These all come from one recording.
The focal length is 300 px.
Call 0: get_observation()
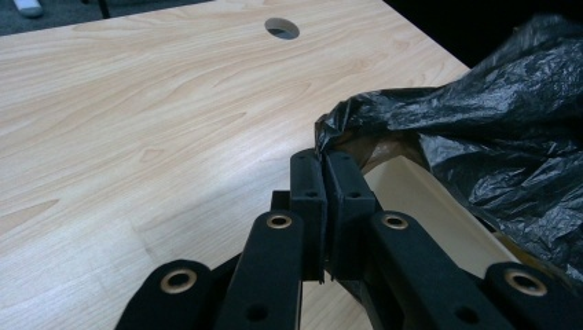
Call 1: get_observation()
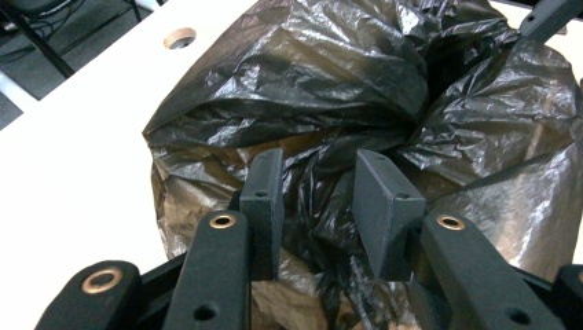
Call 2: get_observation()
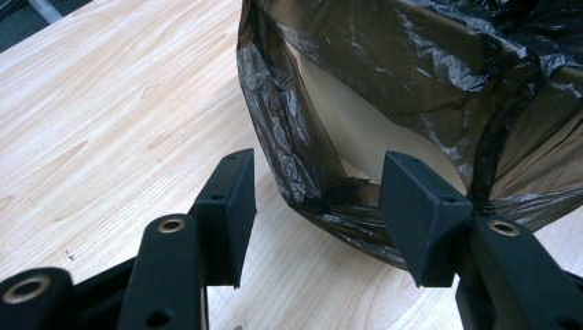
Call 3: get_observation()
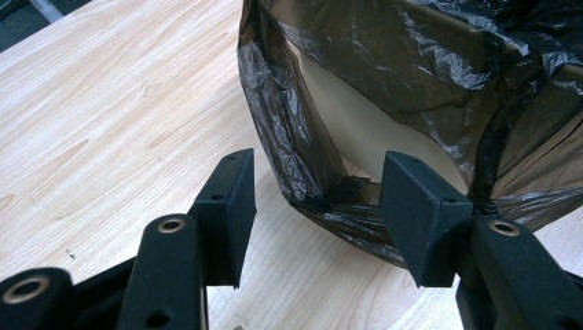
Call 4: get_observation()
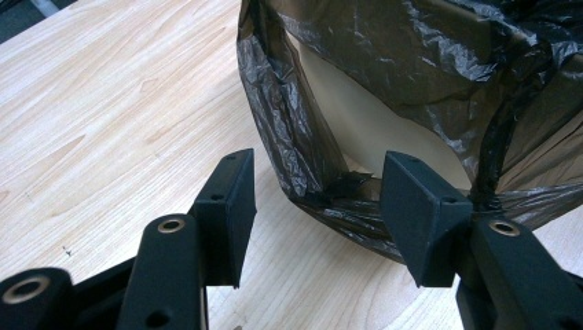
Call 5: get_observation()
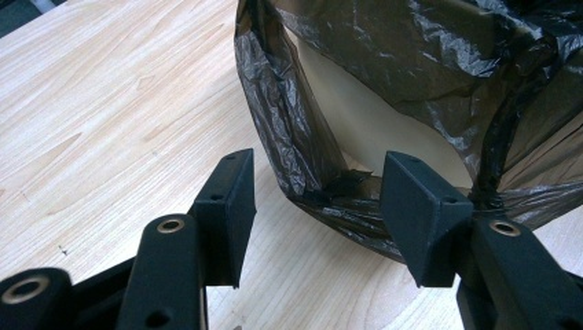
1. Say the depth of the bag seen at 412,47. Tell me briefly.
Approximately 4.2 inches.
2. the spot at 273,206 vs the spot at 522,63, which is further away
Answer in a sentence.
The spot at 273,206 is further.
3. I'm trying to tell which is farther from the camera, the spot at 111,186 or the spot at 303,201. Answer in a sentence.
The spot at 111,186 is further away.
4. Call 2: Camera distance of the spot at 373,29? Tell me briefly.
Looks like 4.6 inches.
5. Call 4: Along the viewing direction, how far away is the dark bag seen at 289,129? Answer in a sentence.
That's 6.6 inches.
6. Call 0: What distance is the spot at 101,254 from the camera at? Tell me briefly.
About 8.2 inches.
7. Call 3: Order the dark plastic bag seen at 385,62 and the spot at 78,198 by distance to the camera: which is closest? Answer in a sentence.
The dark plastic bag seen at 385,62 is closest.
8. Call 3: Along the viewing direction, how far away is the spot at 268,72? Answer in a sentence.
That's 6.9 inches.
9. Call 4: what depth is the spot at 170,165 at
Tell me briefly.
About 9.7 inches.
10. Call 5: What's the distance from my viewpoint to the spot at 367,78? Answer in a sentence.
I'd say 4.8 inches.
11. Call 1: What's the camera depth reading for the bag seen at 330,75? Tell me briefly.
4.6 inches from the camera.
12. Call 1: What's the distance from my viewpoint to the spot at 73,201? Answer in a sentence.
That's 12.0 inches.
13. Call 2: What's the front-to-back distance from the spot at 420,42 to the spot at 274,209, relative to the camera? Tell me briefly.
Close to 4.6 inches.
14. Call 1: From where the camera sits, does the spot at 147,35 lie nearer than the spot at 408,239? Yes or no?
No
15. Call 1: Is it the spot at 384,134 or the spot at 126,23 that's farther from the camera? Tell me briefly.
The spot at 126,23, I'd say.
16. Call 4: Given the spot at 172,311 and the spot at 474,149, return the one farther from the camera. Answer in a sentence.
That would be the spot at 474,149.
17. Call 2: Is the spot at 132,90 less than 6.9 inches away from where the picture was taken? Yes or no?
No
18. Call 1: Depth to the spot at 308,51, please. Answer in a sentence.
The camera is 4.6 inches from the spot at 308,51.
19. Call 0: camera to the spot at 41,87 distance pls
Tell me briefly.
Depth: 10.6 inches.
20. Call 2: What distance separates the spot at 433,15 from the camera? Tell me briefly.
Somewhere near 4.0 inches.
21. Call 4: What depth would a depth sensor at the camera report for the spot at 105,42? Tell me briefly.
Close to 12.8 inches.
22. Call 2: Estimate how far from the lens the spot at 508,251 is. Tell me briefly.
Approximately 2.4 inches.
